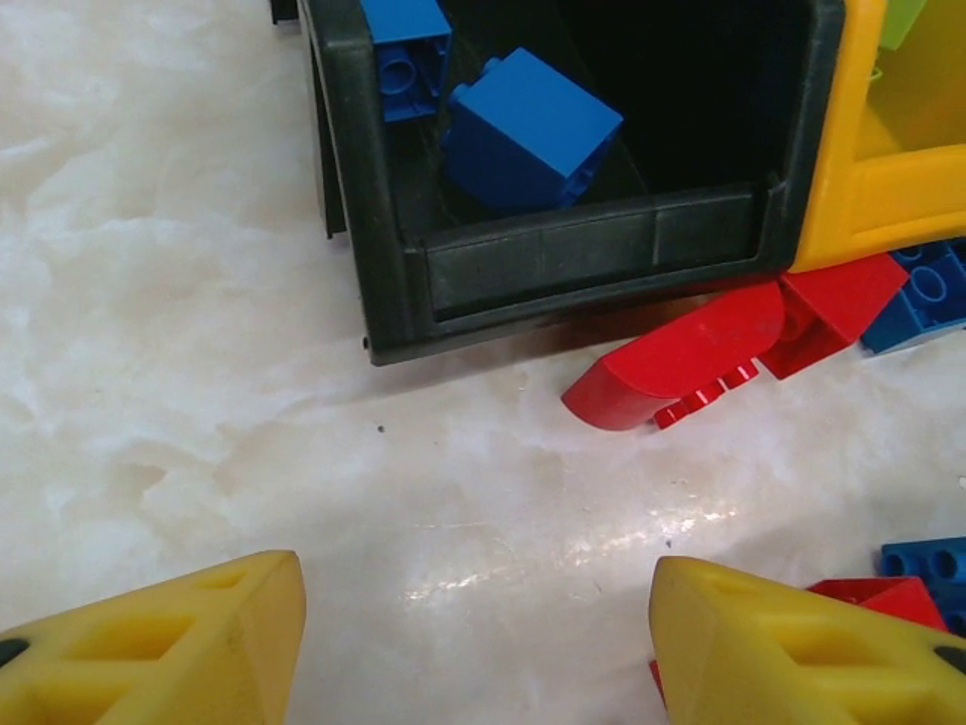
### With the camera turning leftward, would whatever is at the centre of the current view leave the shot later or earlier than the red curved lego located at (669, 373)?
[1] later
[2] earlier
[1]

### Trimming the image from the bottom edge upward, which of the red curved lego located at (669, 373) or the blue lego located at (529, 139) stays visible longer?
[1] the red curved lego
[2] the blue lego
[2]

